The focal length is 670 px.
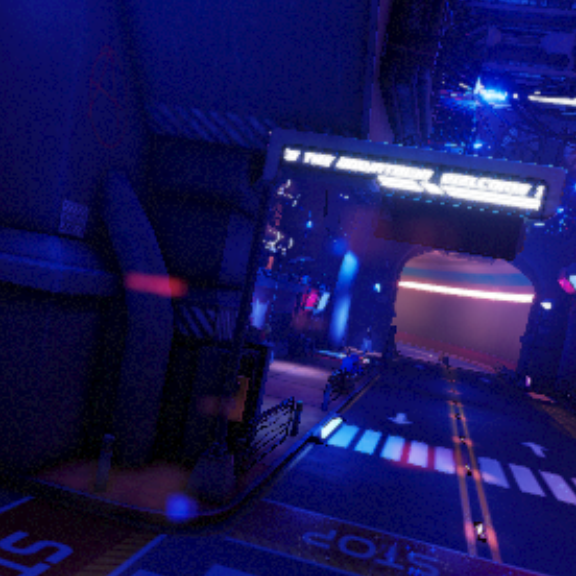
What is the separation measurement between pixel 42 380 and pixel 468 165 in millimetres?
8645

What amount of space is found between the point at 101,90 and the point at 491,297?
2880 inches

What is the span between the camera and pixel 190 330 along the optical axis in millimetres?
15384

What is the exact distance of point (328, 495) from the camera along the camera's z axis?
1514 centimetres

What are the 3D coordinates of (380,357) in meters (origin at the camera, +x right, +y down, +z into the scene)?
(7.80, 6.23, 56.35)

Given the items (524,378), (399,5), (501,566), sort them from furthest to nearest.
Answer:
1. (524,378)
2. (399,5)
3. (501,566)

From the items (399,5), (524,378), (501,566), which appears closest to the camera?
(501,566)

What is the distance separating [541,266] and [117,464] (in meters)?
53.2

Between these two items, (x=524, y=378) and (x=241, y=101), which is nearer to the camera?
(x=241, y=101)

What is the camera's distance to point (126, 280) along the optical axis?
13.8m

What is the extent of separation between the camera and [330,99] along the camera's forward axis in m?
13.8

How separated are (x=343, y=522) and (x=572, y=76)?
20279mm

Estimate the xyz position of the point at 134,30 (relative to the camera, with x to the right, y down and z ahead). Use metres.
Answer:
(-3.12, -5.09, 14.06)

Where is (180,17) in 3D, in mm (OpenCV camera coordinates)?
(-2111, -5146, 13594)

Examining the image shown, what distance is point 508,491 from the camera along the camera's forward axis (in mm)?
18935

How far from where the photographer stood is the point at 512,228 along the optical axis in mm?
11959

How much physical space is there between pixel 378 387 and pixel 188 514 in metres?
26.8

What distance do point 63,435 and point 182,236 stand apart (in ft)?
17.7

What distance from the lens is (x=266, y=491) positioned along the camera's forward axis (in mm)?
14536

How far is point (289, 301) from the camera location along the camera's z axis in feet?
145

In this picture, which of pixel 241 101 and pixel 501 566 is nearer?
pixel 501 566

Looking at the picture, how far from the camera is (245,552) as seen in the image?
1097 centimetres
